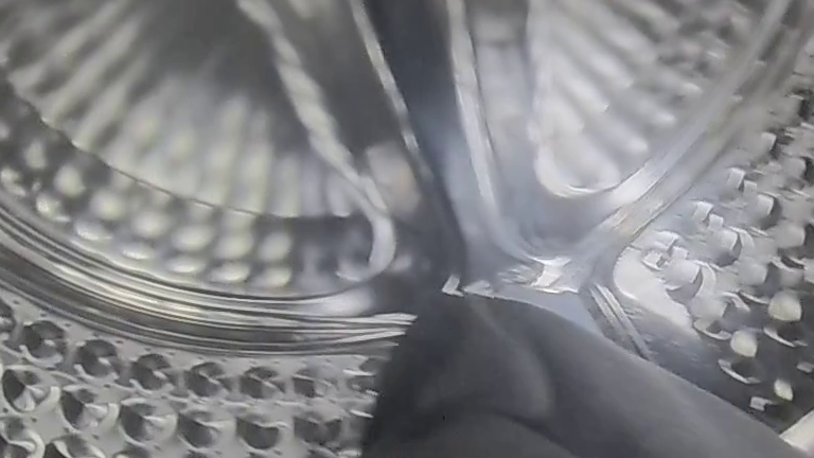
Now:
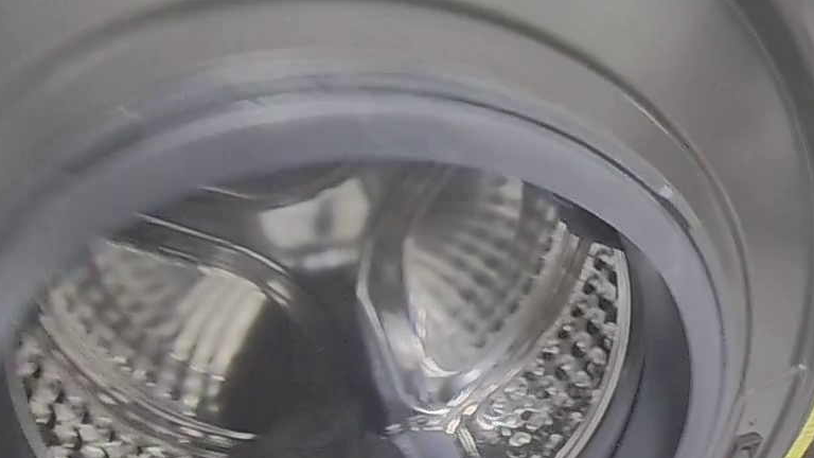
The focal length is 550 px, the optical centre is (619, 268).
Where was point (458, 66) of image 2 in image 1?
out of view
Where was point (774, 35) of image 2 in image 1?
out of view
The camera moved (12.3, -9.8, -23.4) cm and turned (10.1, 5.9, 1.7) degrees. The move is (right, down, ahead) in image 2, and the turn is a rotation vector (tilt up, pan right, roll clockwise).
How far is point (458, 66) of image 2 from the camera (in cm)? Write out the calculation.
Match in image 1: out of view, so can't triangulate
Depth by eye: about 13.3 cm
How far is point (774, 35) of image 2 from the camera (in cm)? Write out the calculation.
Match in image 1: out of view, so can't triangulate
Depth by eye: about 17.3 cm
